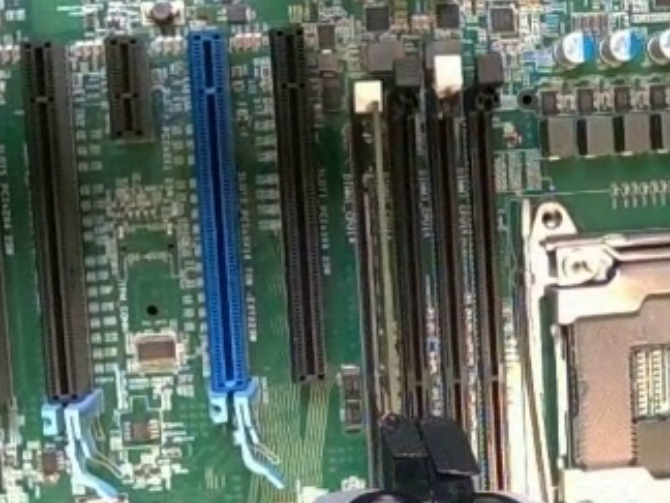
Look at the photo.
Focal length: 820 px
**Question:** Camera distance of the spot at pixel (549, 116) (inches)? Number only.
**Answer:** 8.5

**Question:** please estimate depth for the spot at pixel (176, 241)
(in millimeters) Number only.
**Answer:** 215

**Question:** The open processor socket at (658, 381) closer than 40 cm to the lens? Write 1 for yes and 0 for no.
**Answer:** 1

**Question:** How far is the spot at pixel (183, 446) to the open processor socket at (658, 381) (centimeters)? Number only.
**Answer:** 13.1

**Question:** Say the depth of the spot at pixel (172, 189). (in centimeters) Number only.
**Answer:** 21.3

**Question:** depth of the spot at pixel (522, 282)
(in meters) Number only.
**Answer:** 0.217

